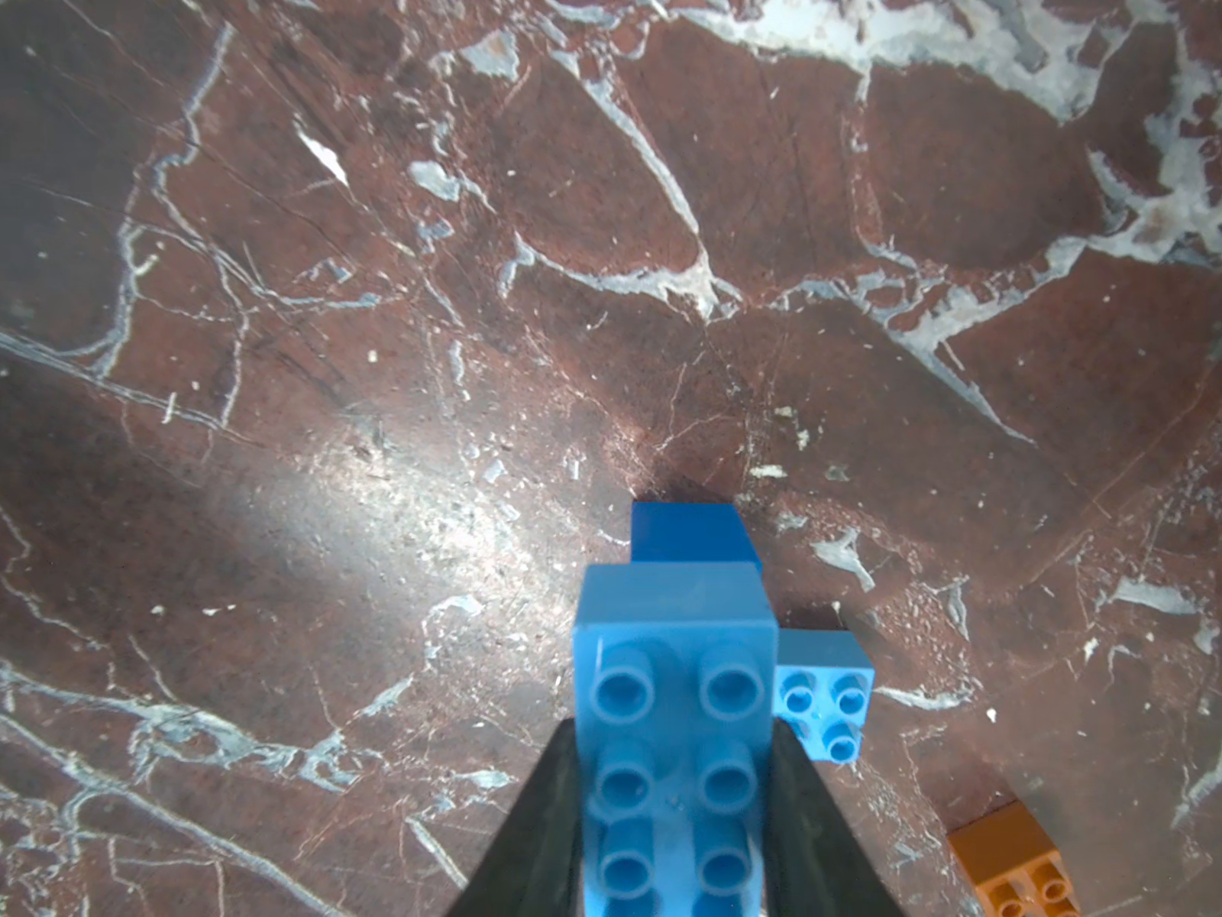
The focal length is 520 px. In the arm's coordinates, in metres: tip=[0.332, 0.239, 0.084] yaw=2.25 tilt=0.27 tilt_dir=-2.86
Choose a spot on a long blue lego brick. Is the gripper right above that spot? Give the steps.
Long blue lego brick: pixel (676, 716)
Spot straight below the gripper: (673, 744)
Offset right in the picture: about -0.001 m
Offset up in the picture: about 0.016 m
Picture right, in the arm's axes = (cos(yaw), sin(yaw)) = (cos(2.25), sin(2.25)) = (-0.628, 0.778)
Picture up, in the arm's axes = (-sin(yaw), cos(yaw)) = (-0.778, -0.628)
Move = offset right * picture right + offset up * picture up = -0.001 * (-0.628, 0.778) + 0.016 * (-0.778, -0.628) = (-0.012, -0.011) m
New position = tip + move = (0.332, 0.239) + (-0.012, -0.011) = (0.320, 0.228) m
Length of the move = sqrt((-0.012)^2 + (-0.011)^2) = 0.016 m
Lined up (within 0.02 m)? 0.016 < 0.02, so yes
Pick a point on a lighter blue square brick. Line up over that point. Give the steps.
Lighter blue square brick: pixel (825, 693)
Spot straight below the gripper: (673, 744)
Offset right in the picture: about 0.052 m
Offset up in the picture: about -0.031 m (measured parallel to the ground, though from here the point appears above the landing spot)
Picture right, in the arm's axes = (cos(yaw), sin(yaw)) = (cos(2.25), sin(2.25)) = (-0.628, 0.778)
Picture up, in the arm's axes = (-sin(yaw), cos(yaw)) = (-0.778, -0.628)
Move = offset right * picture right + offset up * picture up = 0.052 * (-0.628, 0.778) + (-0.031) * (-0.778, -0.628) = (-0.009, 0.060) m
New position = tip + move = (0.332, 0.239) + (-0.009, 0.060) = (0.323, 0.299) m
Length of the move = sqrt((-0.009)^2 + 0.060^2) = 0.061 m
Already lined up (within 0.02 m)? 0.061 >= 0.02, so no
